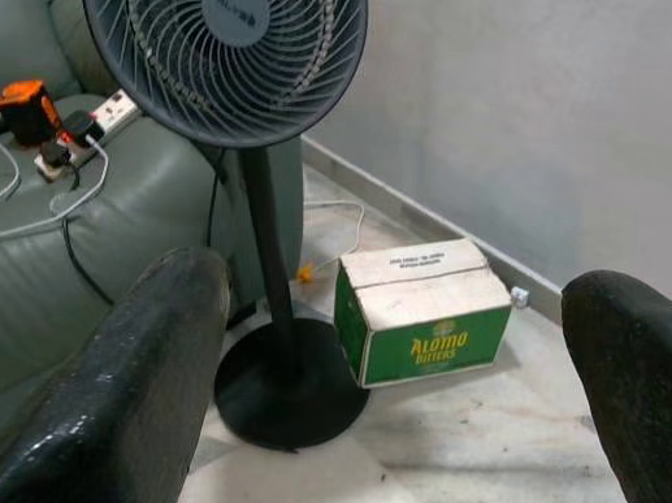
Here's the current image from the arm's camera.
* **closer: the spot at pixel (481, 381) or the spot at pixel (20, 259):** the spot at pixel (20, 259)
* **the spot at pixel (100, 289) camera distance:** 721 mm
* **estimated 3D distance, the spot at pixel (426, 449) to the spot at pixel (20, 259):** 669 mm
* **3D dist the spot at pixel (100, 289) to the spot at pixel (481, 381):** 668 mm
